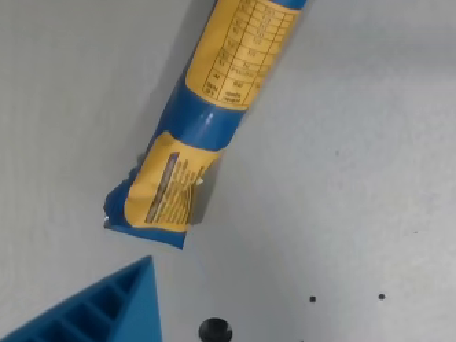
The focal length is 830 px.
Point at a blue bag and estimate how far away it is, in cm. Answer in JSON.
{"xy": [223, 83], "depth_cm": 35.0}
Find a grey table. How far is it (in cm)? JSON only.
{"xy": [408, 162], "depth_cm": 40.5}
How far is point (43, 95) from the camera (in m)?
0.386
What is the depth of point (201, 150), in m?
0.365
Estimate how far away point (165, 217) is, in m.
0.383
